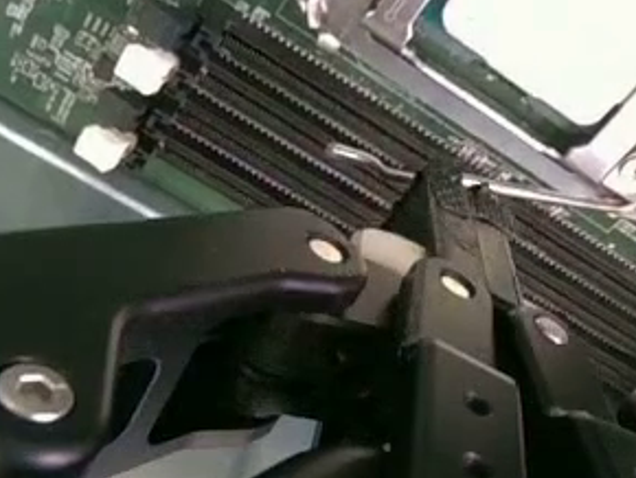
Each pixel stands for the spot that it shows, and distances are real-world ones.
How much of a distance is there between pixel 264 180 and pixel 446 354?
0.104m

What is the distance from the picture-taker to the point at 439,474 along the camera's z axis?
7.7 cm

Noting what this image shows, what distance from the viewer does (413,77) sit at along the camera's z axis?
175 mm

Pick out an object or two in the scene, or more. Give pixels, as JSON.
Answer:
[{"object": "thin wire locking lever", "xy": [558, 198]}]

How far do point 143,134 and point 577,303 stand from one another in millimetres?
104

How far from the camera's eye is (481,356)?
0.341 ft

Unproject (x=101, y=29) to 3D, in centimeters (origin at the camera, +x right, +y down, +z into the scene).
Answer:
(-4.3, -4.2, 18.1)

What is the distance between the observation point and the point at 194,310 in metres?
0.092

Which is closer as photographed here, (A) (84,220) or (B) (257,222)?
(B) (257,222)

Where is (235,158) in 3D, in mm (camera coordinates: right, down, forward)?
(-18, -17, 192)

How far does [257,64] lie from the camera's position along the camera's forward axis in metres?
0.177

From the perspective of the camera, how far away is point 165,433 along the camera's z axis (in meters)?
0.102

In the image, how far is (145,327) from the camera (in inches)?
3.44

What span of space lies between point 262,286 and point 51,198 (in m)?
0.100

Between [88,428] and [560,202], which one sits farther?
[560,202]

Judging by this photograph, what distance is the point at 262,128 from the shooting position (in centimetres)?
18.7

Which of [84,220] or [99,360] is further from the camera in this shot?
[84,220]

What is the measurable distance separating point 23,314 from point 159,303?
0.046ft
